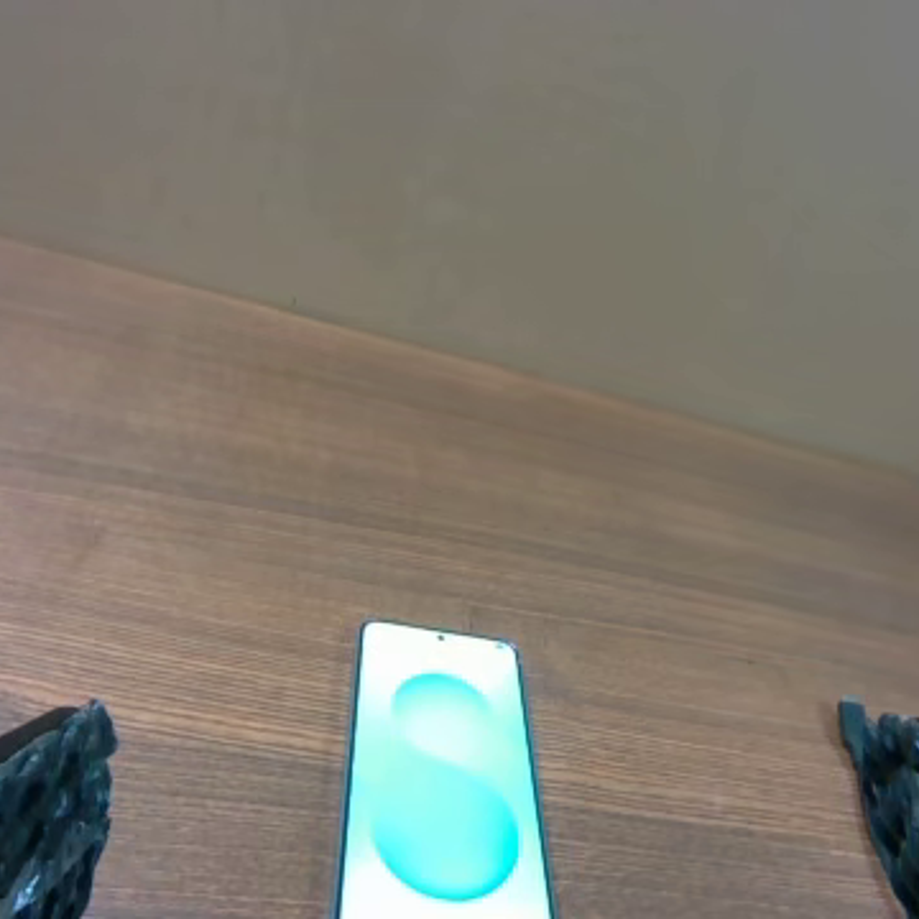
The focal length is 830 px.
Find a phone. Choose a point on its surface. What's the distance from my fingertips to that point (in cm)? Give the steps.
Where the fingertips would meet: at (496, 754), depth ≈ 9.5 cm
Phone: at (442, 851), depth ≈ 26.7 cm
Ahead = object depth - fingertip depth = 26.7 - 9.5 = 17.2 cm
Right of the fingertips ≈ -1.9 cm
Down from the fingertips ≈ 9.2 cm
Distance = √(ahead² + right² + down²) = √(17.2² + (-1.9)² + 9.2²) = 19.6 cm
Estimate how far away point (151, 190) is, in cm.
55.2
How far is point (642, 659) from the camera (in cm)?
39.2
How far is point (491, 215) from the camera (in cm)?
57.8
